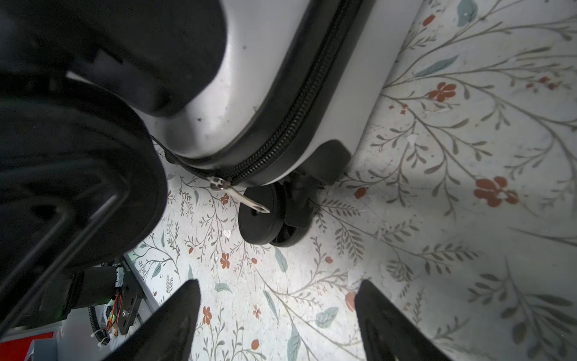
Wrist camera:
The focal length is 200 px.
Input: Let me know the depth of the spot at pixel (120, 326).
Output: It's 34.6 cm away.
Input: depth of the spot at pixel (479, 316)
Output: I'd say 11.6 cm.
Input: camera to the spot at pixel (289, 92) distance pls
Output: It's 9.1 cm away.
Input: is the spot at pixel (337, 91) further away than 5.4 cm from cam
Output: Yep.
Input: Does the spot at pixel (352, 31) lie beyond 6 cm of the camera?
Output: Yep.
Input: Which is farther from the spot the photo was taken from, the spot at pixel (430, 308) or the spot at pixel (239, 337)?
Output: The spot at pixel (239, 337) is the farther one.
